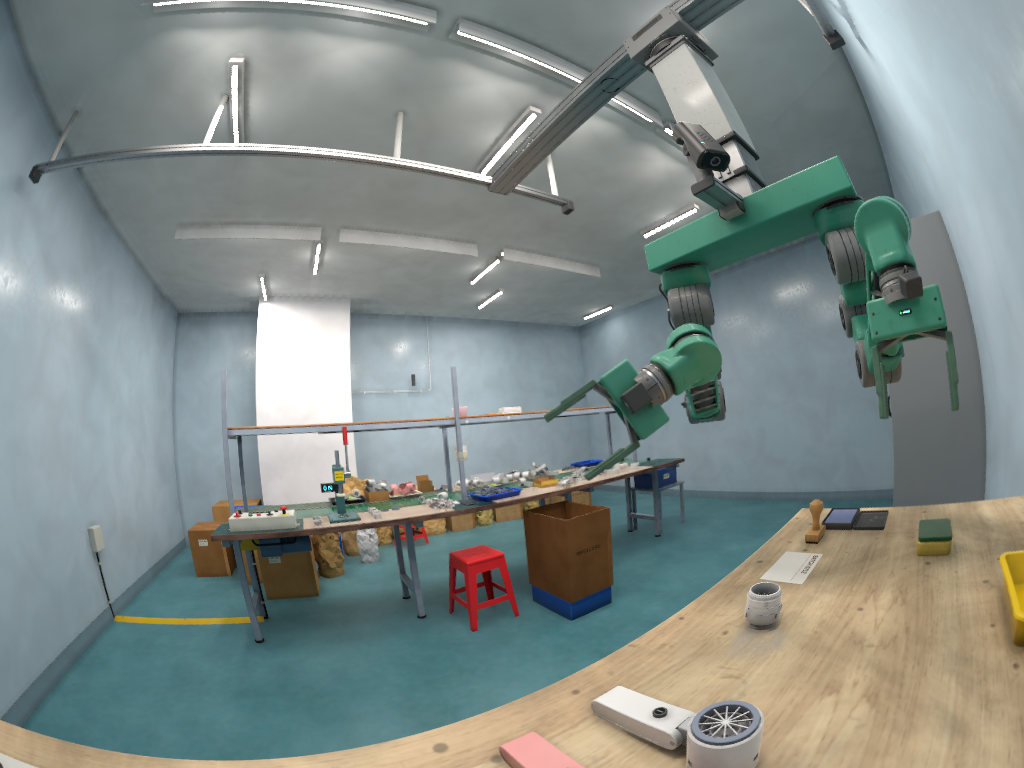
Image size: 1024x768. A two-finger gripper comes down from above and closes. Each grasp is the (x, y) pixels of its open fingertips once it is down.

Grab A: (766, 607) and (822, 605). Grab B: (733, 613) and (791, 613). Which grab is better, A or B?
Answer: B

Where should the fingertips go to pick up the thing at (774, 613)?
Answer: [[739, 615], [786, 614]]

